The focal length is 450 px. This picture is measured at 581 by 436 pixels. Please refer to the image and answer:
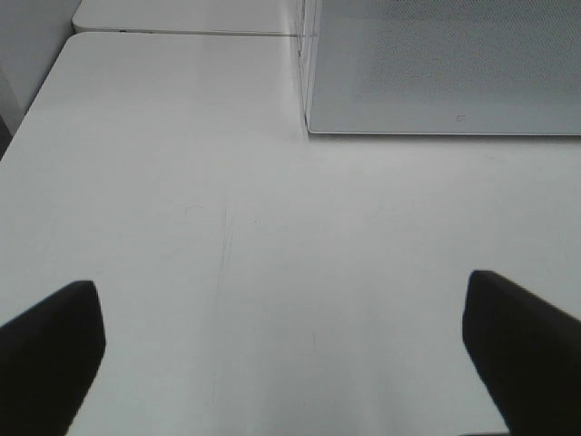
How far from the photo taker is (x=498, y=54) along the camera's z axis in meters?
0.46

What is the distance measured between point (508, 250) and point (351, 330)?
182 mm

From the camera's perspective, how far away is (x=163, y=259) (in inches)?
16.61

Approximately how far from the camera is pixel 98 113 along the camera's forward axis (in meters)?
0.56

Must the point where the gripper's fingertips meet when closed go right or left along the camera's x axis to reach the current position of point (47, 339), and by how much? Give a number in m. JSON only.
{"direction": "left", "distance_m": 0.051}

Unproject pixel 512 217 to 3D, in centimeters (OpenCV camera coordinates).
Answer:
(23.2, 2.0, 46.8)

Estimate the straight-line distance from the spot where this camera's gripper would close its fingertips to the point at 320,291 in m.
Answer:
0.29

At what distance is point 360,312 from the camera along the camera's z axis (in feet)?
1.28

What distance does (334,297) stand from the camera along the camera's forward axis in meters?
0.40

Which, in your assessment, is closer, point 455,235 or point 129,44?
point 455,235

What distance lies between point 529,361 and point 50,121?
1.916ft

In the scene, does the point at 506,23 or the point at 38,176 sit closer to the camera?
the point at 506,23

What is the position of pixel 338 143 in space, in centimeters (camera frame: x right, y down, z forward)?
(5.9, -6.6, 53.8)

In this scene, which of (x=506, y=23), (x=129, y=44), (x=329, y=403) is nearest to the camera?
(x=329, y=403)

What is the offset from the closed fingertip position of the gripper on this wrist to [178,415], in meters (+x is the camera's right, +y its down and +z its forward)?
(-0.081, 0.127, 0.210)

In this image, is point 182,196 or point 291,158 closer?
point 182,196

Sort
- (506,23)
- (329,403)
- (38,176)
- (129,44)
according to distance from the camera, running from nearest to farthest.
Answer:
(329,403) < (506,23) < (38,176) < (129,44)

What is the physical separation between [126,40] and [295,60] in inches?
10.17

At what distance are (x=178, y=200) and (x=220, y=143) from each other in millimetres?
99

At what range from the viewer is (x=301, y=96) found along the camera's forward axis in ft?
1.97

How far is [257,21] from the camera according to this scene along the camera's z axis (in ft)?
2.41

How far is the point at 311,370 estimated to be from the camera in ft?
1.17

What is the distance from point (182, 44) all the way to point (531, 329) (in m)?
0.68

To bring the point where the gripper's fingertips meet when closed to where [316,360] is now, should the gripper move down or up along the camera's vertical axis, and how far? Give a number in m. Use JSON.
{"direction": "down", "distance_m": 0.098}

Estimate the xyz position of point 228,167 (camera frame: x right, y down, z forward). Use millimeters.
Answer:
(-69, -35, 507)

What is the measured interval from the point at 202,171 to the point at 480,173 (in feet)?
1.03

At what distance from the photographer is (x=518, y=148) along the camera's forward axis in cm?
53.9
